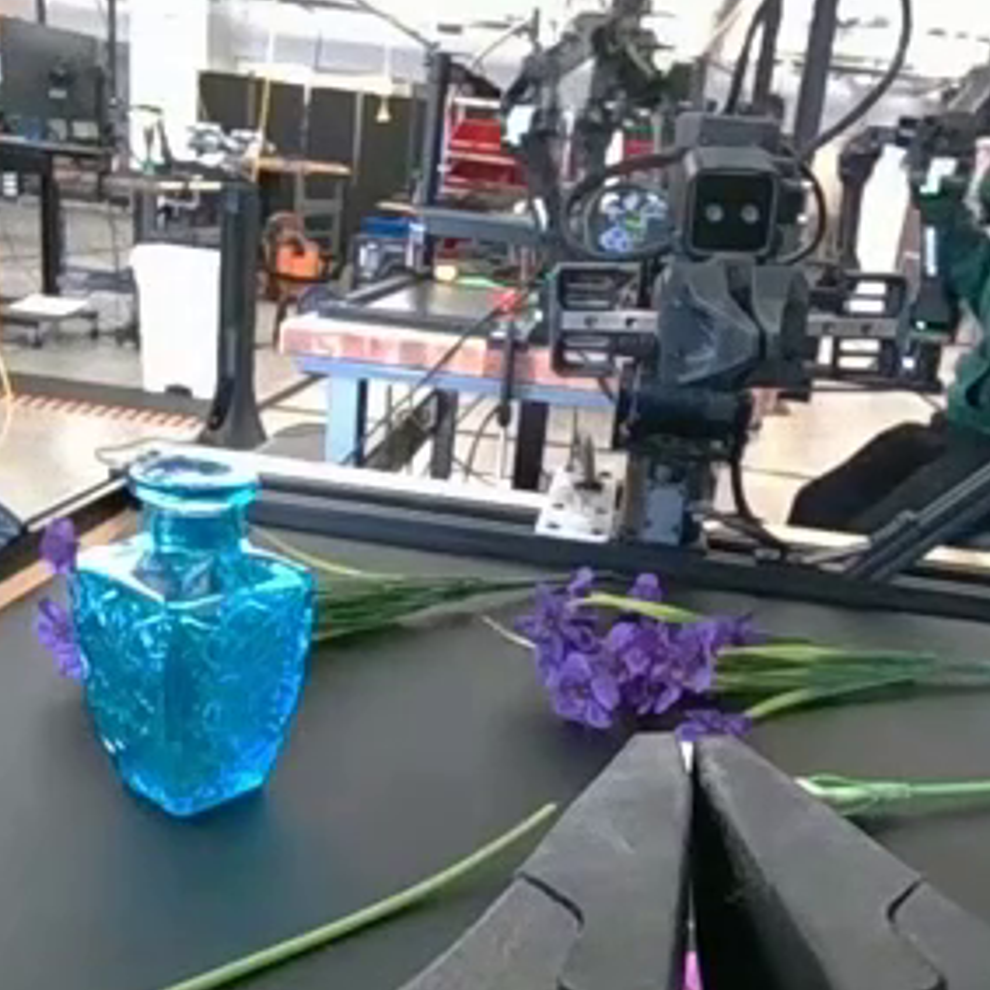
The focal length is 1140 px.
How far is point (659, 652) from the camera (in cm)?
56.3
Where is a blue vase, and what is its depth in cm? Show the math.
Pixel: (190, 606)
Edges: (172, 454), (222, 803)
Apparent size = sqrt((222 - 172)^2 + (803 - 454)^2) = 353 px
Physical size ≈ 14.0 cm
Distance from the camera = focal length * physical size / apparent size = 1140 * 14.0 / 353 = 45.2 cm
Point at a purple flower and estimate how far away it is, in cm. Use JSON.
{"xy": [43, 620], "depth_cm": 49.1}
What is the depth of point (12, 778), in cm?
46.0
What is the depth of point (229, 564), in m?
0.43
